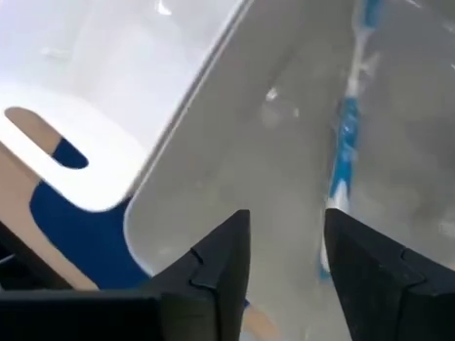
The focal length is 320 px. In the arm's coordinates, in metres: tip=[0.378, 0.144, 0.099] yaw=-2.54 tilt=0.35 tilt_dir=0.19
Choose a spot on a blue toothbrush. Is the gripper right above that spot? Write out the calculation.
Blue toothbrush: pixel (342, 157)
Where the gripper would land: (330, 170)
Offset right in the image ≈ 0.008 m
Offset up in the image ≈ 0.009 m
Image right, in the arm's axes = (cos(yaw), sin(yaw)) = (cos(-2.54), sin(-2.54)) = (-0.824, -0.566)
Image up, in the arm's axes = (-sin(yaw), cos(yaw)) = (0.566, -0.824)
Move = offset right × image right + offset up × image up = 0.008 × (-0.824, -0.566) + 0.009 × (0.566, -0.824) = (-0.001, -0.012) m
Target = tip + move = (0.378, 0.144) + (-0.001, -0.012) = (0.377, 0.132) m
Length of the move = √((-0.001)² + (-0.012)²) = 0.012 m
Lined up (within 0.02 m)? 0.012 < 0.02, so yes
